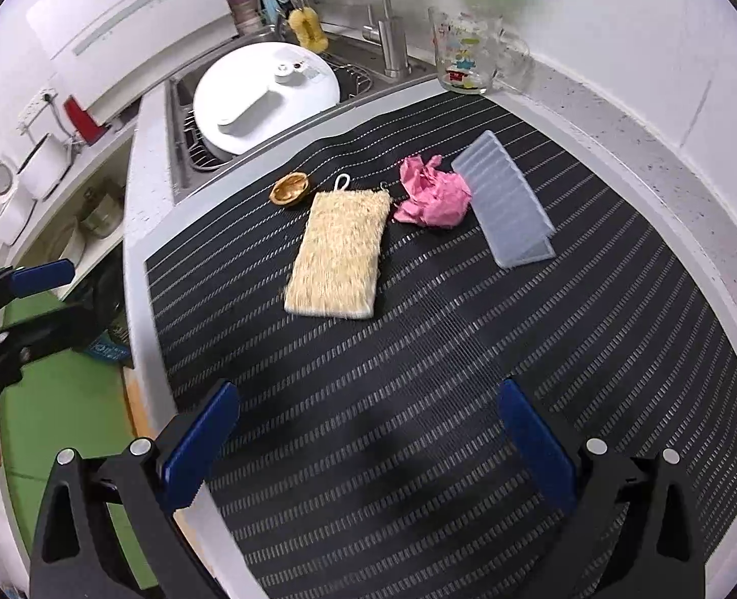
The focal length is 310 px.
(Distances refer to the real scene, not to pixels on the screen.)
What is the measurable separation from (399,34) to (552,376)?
1.406 ft

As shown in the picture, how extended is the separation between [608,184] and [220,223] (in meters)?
0.392

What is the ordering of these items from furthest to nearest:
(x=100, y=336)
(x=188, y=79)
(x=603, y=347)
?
(x=100, y=336), (x=188, y=79), (x=603, y=347)

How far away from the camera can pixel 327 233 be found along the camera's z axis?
0.220 m

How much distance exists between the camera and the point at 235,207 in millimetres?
282

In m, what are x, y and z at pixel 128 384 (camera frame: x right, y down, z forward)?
(-1.158, 0.420, 1.140)

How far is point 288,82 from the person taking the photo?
0.365 metres

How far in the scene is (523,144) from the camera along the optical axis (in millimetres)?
263

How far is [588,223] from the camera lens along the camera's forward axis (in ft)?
0.704

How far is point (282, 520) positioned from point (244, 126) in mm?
444

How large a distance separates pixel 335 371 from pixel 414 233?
11.8 centimetres

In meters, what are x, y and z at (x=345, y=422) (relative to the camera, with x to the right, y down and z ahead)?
(-0.014, 0.077, 0.185)

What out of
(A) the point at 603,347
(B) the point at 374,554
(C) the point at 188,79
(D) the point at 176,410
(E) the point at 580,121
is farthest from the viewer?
(C) the point at 188,79

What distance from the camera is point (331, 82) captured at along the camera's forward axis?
389 millimetres

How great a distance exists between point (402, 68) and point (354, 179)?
0.790 feet

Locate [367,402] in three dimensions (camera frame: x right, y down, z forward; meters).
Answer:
(-0.001, 0.064, 0.189)

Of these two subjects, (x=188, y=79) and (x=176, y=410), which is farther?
(x=188, y=79)

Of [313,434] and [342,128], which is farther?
[342,128]

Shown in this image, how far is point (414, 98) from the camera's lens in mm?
320

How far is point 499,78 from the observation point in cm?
31.2

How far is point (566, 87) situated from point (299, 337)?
1.266ft

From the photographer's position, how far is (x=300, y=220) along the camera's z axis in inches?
10.20

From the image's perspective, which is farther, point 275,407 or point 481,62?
point 481,62
